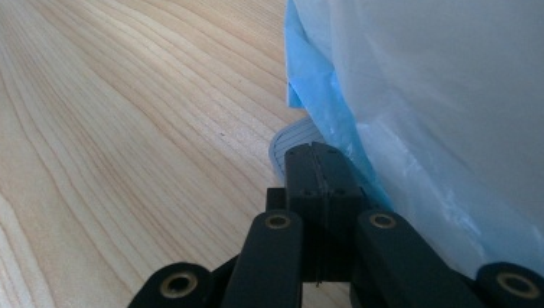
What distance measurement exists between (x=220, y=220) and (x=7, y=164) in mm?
106

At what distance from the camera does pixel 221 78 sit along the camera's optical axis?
173 mm

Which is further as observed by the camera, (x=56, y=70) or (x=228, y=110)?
(x=56, y=70)

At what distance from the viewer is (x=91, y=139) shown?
153 millimetres

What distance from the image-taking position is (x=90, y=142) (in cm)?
15.2

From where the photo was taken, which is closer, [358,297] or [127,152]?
[358,297]

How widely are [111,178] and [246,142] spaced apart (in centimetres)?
6.0

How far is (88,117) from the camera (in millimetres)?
162

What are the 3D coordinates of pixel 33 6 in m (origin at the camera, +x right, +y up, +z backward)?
(-0.176, 0.109, -0.237)

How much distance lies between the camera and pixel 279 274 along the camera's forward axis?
0.177 ft

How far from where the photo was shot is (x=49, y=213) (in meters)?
0.13

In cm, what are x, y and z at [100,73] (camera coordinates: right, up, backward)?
(-9.9, 4.7, -18.4)

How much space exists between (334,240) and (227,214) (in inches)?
2.30

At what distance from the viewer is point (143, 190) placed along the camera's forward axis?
0.438ft

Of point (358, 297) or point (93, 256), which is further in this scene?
point (93, 256)

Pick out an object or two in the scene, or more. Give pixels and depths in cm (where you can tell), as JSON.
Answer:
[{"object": "blue liner", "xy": [318, 81], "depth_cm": 10.8}, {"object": "small grey pedal", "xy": [283, 146]}]

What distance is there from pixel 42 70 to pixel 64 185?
0.09m

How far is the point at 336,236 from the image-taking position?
0.08 m
